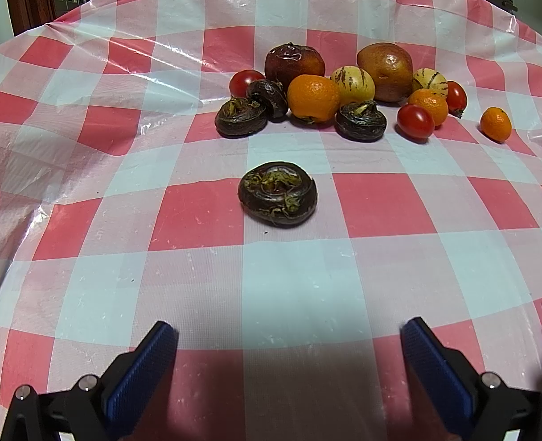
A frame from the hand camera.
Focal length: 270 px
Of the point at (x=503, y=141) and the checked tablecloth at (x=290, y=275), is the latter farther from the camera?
No.
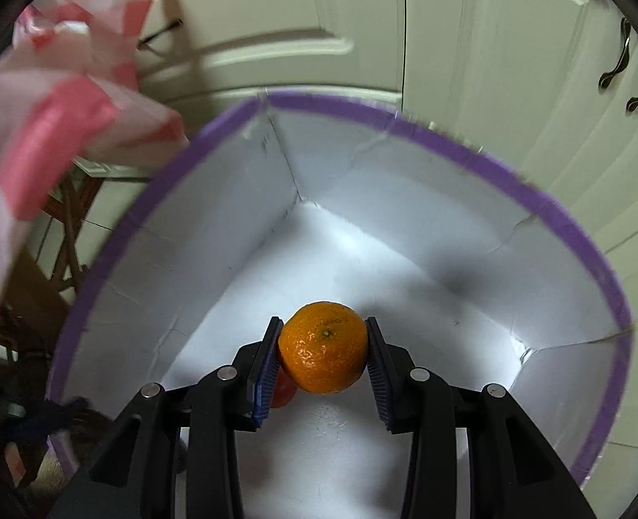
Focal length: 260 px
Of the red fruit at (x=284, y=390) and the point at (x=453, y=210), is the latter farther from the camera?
No.
